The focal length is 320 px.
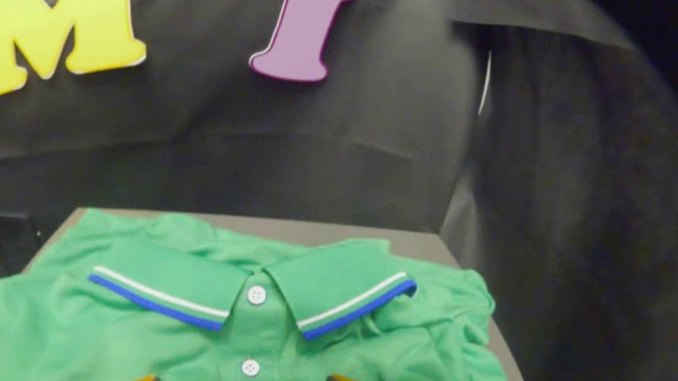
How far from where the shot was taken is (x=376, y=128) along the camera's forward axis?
2.018 ft

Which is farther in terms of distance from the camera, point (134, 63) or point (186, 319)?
point (134, 63)

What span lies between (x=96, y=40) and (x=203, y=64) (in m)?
0.208

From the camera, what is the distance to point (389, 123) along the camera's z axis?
0.614 metres

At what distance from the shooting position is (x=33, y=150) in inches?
16.59

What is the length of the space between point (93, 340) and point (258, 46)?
0.549 m

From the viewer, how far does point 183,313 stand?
0.421 feet

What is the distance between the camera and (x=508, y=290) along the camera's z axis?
51.8 centimetres

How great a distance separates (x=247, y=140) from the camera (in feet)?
1.903

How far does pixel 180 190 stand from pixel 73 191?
24.0 cm

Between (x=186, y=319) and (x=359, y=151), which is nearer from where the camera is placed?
(x=186, y=319)

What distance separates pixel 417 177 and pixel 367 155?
0.125 metres

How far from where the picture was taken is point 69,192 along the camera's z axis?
496 mm

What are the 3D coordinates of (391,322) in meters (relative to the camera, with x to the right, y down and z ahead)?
(0.033, 0.080, 0.161)

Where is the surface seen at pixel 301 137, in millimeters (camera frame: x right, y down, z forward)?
(-66, -116, 601)

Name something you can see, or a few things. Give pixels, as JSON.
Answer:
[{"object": "green polo shirt", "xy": [238, 363]}, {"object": "grey table", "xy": [399, 240]}]

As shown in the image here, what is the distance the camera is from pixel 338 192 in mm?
667

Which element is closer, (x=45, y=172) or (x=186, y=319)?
(x=186, y=319)
